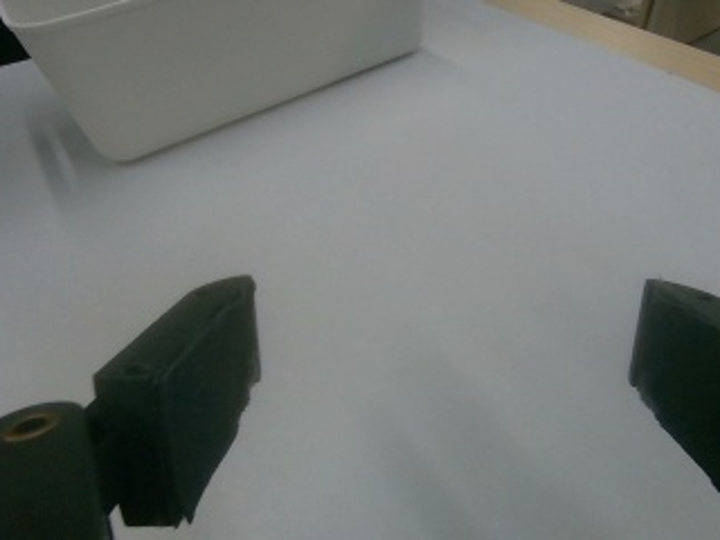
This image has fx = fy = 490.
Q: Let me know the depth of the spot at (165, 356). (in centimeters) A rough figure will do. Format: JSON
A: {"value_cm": 7}
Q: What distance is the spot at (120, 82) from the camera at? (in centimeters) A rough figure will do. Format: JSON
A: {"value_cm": 30}
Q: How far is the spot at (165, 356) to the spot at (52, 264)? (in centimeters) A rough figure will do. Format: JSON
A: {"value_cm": 25}
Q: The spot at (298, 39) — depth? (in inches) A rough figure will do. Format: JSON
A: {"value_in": 13}
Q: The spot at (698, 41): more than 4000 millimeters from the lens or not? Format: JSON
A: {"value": false}
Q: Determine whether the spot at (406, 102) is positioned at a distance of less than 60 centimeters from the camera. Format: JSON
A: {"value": true}
